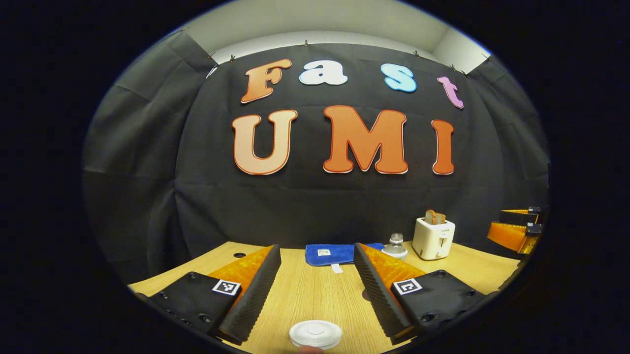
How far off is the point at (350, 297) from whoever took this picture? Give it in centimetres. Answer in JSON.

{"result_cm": 29.4}

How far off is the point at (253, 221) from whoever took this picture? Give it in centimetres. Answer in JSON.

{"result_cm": 64.7}

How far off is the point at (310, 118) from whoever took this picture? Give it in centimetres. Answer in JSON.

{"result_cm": 62.3}

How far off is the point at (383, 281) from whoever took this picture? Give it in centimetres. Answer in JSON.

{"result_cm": 7.2}

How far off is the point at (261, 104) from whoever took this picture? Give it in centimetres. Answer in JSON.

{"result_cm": 62.2}

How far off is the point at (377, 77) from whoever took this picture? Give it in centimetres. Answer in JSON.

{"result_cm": 62.3}

